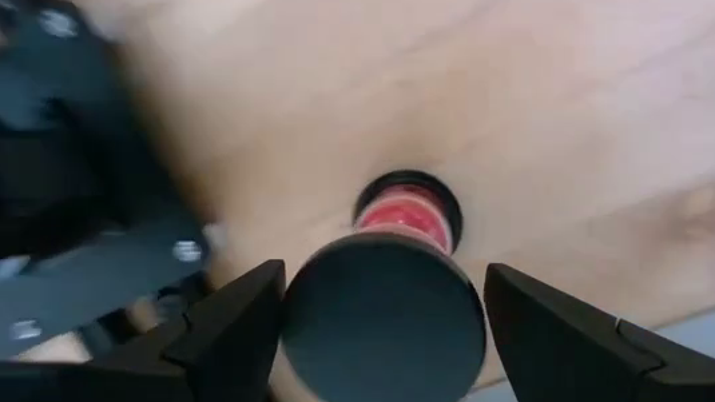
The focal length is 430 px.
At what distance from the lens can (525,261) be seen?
0.615ft

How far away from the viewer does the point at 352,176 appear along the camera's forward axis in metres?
0.19

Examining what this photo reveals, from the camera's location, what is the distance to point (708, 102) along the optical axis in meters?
0.16

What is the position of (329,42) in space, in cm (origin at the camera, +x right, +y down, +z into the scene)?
(-1.2, -6.6, 17.9)

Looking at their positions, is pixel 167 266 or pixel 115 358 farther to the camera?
pixel 167 266

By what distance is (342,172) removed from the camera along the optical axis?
0.19m

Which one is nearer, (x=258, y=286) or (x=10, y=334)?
(x=258, y=286)

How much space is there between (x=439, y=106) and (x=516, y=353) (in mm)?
113

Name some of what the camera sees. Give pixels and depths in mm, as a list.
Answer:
- short dark cylinder (382,321): 98 mm

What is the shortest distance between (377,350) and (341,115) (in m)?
0.11

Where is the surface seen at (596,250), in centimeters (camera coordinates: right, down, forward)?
(9.9, 2.1, 18.2)

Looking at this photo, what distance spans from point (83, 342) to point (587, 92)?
254 mm

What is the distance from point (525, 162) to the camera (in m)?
0.18

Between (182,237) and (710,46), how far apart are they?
21.8 centimetres

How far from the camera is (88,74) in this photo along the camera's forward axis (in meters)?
0.18

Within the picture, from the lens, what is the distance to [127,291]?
0.632ft

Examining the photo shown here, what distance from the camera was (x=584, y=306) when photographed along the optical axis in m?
0.08
